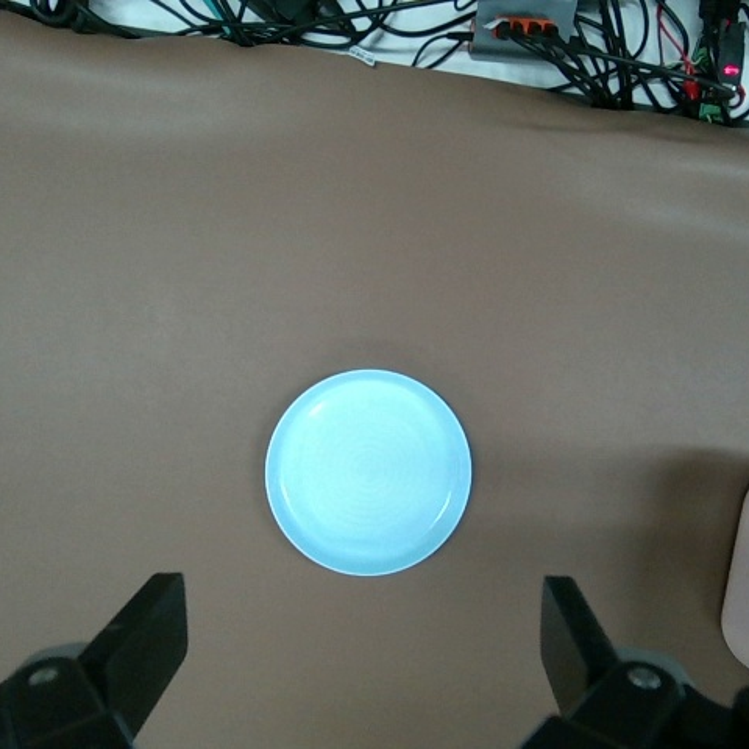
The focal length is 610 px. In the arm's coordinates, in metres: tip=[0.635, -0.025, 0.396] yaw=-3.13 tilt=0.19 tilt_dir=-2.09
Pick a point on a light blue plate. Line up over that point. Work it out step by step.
Light blue plate: at (369, 473)
Going straight down, the gripper lands at: (351, 480)
Gap right in the picture ~ 0.016 m
Gap up in the picture ~ 0.006 m
Picture right, in the arm's axes = (cos(yaw), sin(yaw)) = (cos(-3.13), sin(-3.13)) = (-1.000, -0.012)
Picture up, in the arm's axes = (-sin(yaw), cos(yaw)) = (0.012, -1.000)
Move = gap right * picture right + gap up * picture up = 0.016 * (-1.000, -0.012) + 0.006 * (0.012, -1.000) = (-0.016, -0.006) m
New position = tip + move = (0.635, -0.025) + (-0.016, -0.006) = (0.619, -0.031) m
Distance to move = sqrt((-0.016)**2 + (-0.006)**2) = 0.017 m
Lined up before moving (within 0.02 m)? 0.017 < 0.02, so yes
